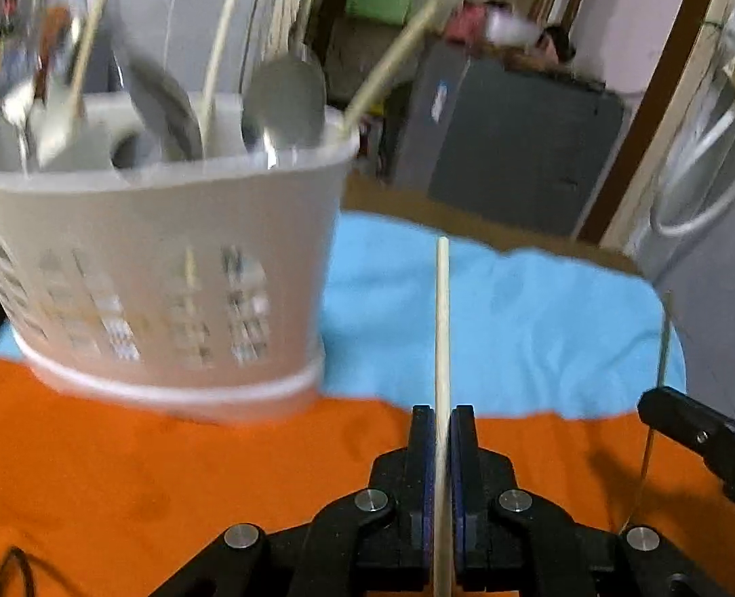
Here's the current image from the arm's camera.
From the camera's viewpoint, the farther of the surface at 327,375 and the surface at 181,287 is the surface at 327,375.
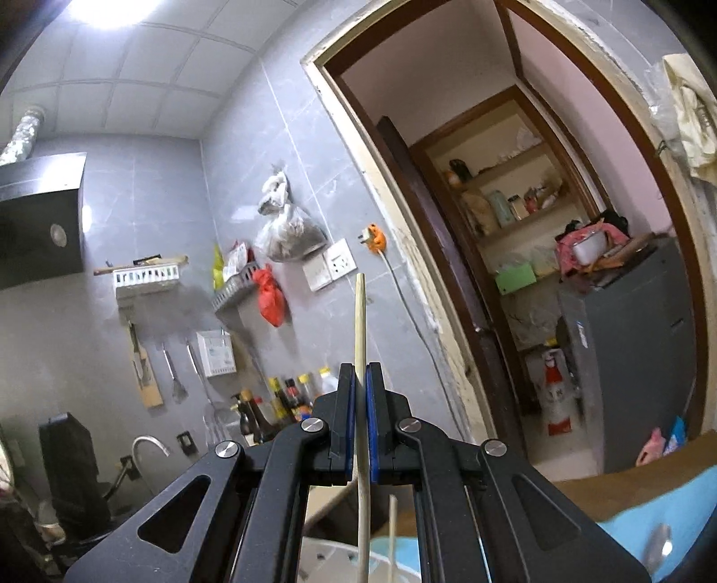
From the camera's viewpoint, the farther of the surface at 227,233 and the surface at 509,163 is the surface at 509,163.
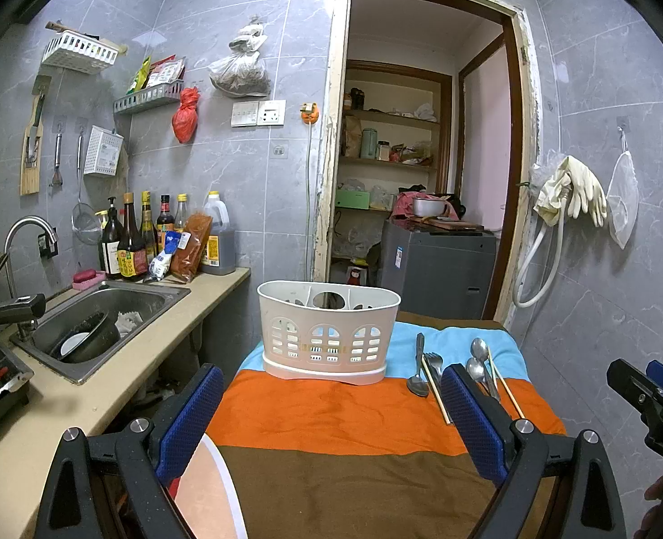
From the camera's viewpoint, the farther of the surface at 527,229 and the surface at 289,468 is the surface at 527,229.
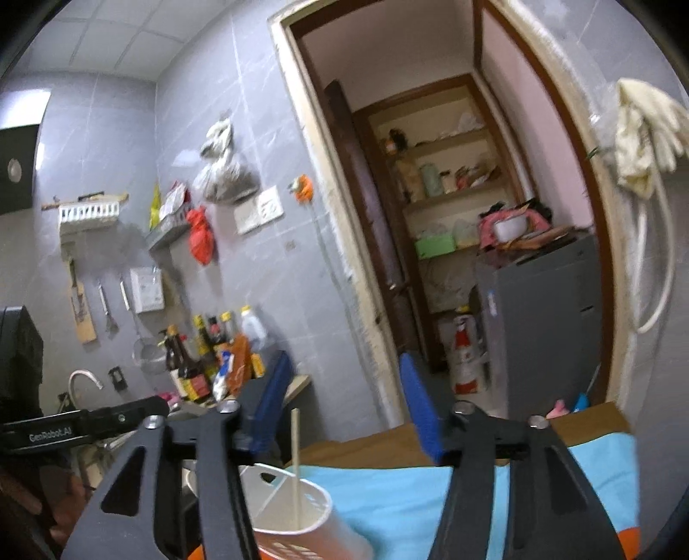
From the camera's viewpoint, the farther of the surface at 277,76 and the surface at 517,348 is the surface at 517,348.
